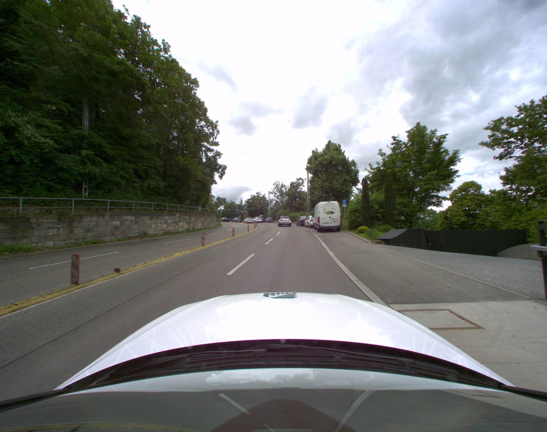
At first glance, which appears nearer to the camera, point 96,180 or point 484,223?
point 96,180

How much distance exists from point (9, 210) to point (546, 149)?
116 feet

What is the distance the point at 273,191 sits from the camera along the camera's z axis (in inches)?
2698

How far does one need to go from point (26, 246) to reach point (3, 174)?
3.87 meters

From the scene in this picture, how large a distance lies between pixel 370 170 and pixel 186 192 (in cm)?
2096

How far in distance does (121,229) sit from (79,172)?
13.2ft

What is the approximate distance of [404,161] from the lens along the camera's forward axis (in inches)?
656

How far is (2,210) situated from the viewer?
9254 mm

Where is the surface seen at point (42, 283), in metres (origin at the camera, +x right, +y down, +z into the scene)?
(-5.46, 1.58, 4.77)

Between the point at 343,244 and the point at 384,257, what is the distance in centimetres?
329

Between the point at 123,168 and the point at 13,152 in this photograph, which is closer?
the point at 13,152

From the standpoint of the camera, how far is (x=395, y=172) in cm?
1713

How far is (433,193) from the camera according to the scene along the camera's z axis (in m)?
16.9

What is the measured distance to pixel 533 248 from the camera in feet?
10.9

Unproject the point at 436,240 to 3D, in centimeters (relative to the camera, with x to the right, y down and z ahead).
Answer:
(1192, 189, 1535)

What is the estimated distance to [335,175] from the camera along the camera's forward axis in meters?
33.6

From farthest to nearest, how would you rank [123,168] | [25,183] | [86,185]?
[123,168] > [86,185] > [25,183]

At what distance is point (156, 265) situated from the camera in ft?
21.1

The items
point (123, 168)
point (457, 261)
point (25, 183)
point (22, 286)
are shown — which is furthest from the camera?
point (123, 168)

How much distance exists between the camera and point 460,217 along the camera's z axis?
2928 centimetres

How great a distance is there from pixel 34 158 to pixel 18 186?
1524 millimetres

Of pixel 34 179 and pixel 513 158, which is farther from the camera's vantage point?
pixel 513 158

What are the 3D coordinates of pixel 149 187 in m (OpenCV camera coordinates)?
(-11.05, -2.35, 17.67)
